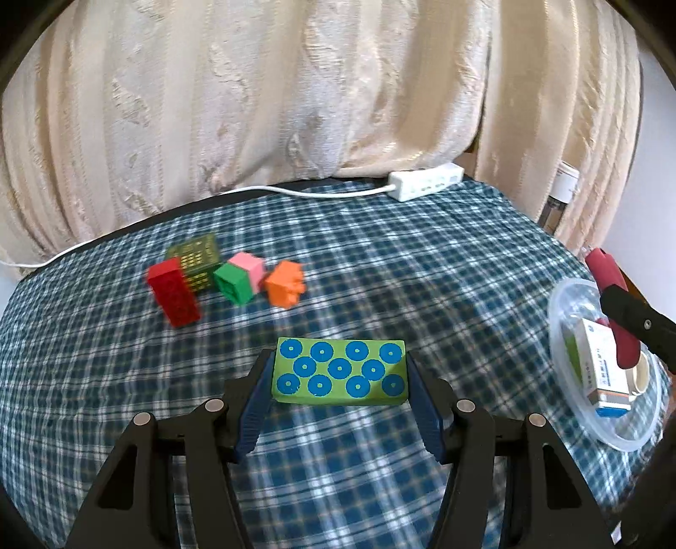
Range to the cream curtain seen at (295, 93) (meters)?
Roughly 0.278 meters.

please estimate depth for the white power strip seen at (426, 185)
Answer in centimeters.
Roughly 41.2 centimeters.

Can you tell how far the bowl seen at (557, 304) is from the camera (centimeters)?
Roughly 19.7 centimeters.

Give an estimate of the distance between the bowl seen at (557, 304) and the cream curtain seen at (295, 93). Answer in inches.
Roughly 16.0 inches.

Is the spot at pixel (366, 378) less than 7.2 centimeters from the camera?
No.

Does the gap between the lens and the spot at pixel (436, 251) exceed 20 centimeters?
Yes.

